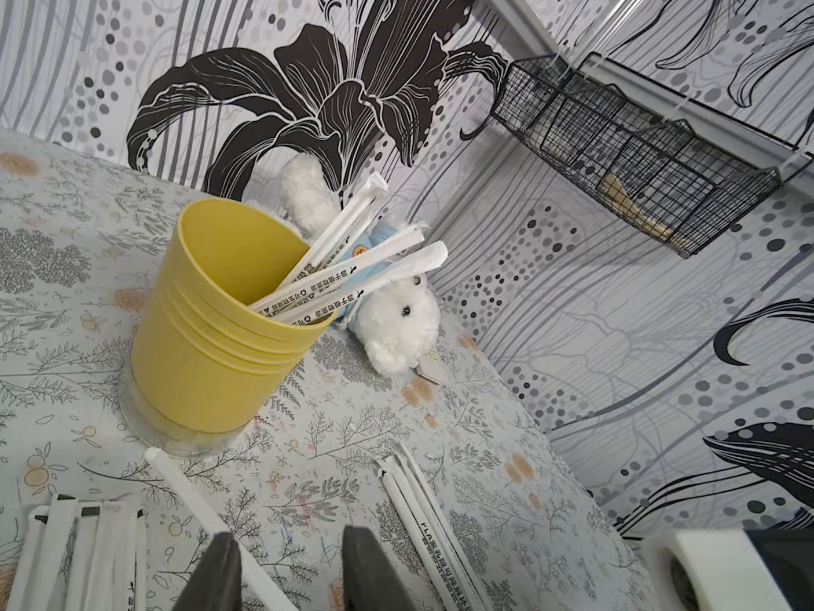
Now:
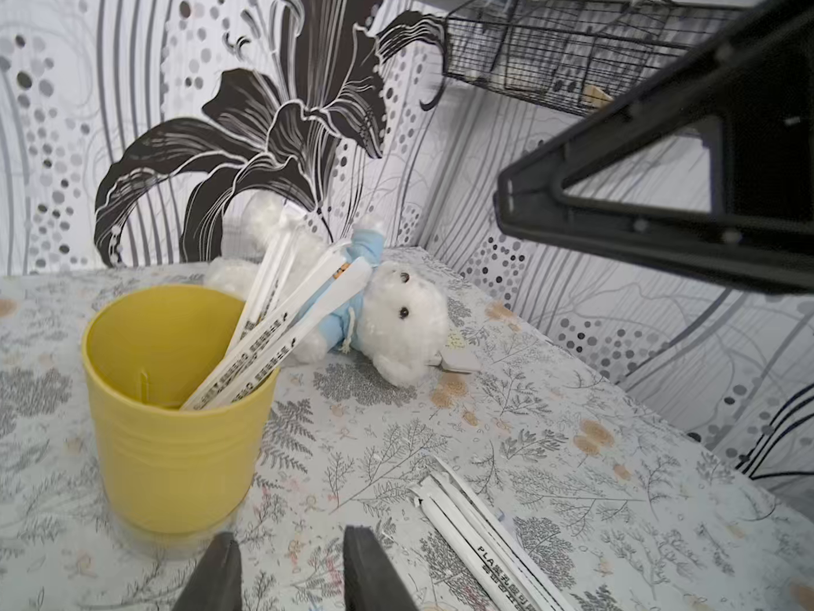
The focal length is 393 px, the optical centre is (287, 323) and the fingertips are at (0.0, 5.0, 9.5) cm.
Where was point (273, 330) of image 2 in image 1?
[338, 278]
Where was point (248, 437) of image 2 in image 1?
[288, 365]
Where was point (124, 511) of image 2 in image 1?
[148, 391]
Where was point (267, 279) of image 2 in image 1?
[338, 233]
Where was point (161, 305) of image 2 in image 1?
[231, 221]
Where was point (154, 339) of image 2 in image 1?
[212, 249]
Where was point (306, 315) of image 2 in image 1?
[375, 275]
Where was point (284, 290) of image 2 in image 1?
[352, 247]
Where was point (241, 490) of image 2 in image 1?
[251, 413]
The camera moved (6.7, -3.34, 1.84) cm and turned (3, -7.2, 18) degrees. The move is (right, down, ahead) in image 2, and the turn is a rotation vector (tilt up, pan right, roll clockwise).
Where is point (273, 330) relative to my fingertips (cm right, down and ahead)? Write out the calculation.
In image 1: (338, 278)
Lens distortion: small
With the camera's turn undone = (338, 278) rotated by (-3, 7.2, -18) degrees = (374, 276)
Shift in x = 374 − 273 = 101 px
Pixels from centre = 374 − 287 = 87 px
Depth = (focal length × move right − pixels from centre × move ahead) / shift = (393 × 6.7 − 87 × 1.84) / 101 = (2633.1 − 160.08) / 101 = 2473.02 / 101 = 24.5 cm
Right of the camera = (x − centre x) × depth / focal length = (273 − 287) × 24.5 / 393 = -0.9 cm
Down from the camera = (y − centre y) × depth / focal length = (330 − 323) × 24.5 / 393 = 0.4 cm
Offset = (right, down, depth) − fingertips = (-0.9, 0.4, 24.5) − (0.0, 5.0, 9.5) = (-0.9, -4.6, 15.0) cm
Between the fingers? no
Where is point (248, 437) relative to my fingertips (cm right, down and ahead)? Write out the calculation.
In image 1: (288, 365)
Lens distortion: small
With the camera's turn undone = (288, 365) rotated by (-3, 7.2, -18) degrees = (354, 376)
Shift in x = 354 − 248 = 106 px
Pixels from centre = 354 − 287 = 67 px
Depth = (focal length × move right − pixels from centre × move ahead) / shift = (393 × 6.7 − 67 × 1.84) / 106 = (2633.1 − 123.28) / 106 = 2509.82 / 106 = 23.7 cm
Right of the camera ≈ -2.4 cm
Down from the camera ≈ 6.5 cm
Offset = (right, down, depth) − fingertips = (-2.4, 6.5, 23.7) − (0.0, 5.0, 9.5) = (-2.4, 1.5, 14.2) cm
Between the fingers? no
